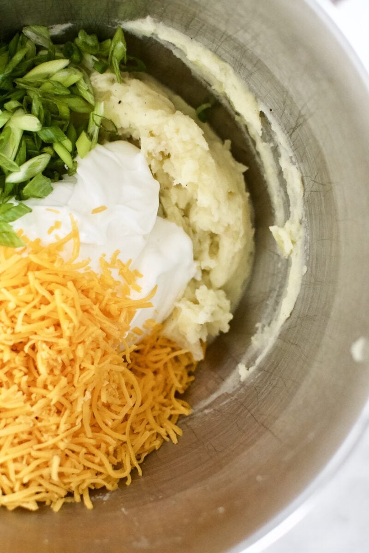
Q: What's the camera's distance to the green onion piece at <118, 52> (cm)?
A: 32.8cm
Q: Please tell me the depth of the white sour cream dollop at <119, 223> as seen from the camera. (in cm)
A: 32.2cm
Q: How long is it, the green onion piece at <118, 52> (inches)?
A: 1.0in
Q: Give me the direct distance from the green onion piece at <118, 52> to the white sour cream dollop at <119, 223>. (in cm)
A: 7.8cm
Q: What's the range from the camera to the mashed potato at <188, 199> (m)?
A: 0.341m
